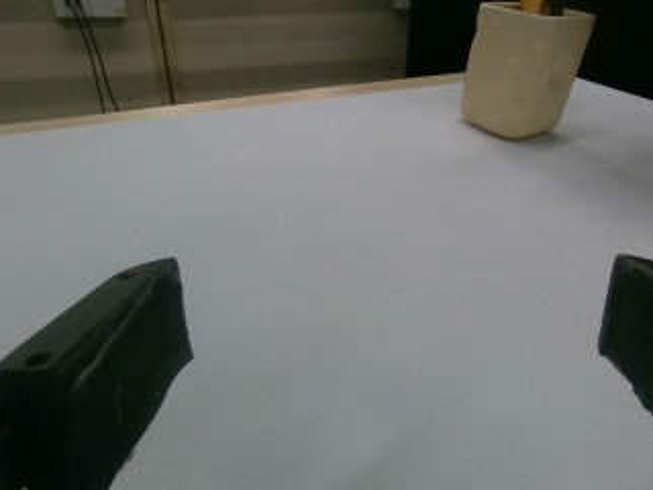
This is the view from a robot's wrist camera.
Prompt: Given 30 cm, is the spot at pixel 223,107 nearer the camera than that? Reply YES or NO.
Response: NO

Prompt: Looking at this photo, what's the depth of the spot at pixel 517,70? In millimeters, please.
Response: around 377 mm

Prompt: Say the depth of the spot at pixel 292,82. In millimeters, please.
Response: around 1636 mm

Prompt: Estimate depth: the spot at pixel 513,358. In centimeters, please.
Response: around 19.9 cm

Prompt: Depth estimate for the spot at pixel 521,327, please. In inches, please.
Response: around 8.5 in

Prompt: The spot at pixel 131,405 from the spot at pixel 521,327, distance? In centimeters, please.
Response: around 19.2 cm

